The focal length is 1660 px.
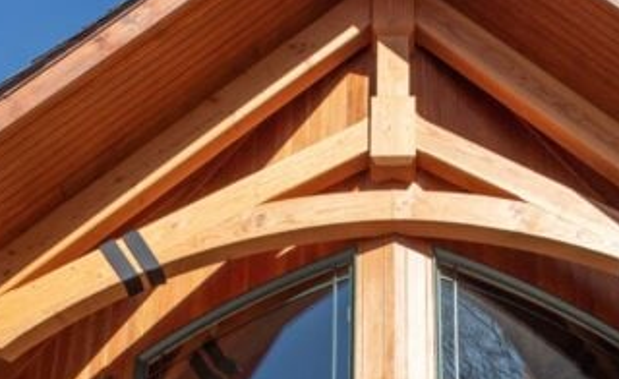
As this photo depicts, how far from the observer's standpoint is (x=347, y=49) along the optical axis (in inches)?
357

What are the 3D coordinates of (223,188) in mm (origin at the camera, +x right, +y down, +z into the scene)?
(-444, -5, 8605)

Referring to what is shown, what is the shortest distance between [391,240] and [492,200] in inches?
21.0

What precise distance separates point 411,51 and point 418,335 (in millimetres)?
1843

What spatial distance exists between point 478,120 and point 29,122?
7.93ft

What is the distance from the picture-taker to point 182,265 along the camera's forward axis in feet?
26.5

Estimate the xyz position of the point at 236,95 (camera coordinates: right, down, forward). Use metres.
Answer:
(-0.39, -0.50, 8.88)

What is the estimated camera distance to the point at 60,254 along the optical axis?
27.4 ft

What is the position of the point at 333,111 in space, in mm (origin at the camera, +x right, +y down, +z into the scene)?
(130, -421, 8912)

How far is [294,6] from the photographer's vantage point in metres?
9.00

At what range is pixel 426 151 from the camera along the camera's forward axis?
8376mm

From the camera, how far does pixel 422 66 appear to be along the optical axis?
9.00 m

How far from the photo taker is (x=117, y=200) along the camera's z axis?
8529mm

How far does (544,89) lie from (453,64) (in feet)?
1.77

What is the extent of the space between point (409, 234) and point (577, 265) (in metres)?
0.92

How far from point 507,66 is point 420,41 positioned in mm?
527

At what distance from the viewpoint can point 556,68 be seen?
8779mm

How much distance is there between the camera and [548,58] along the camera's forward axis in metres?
8.79
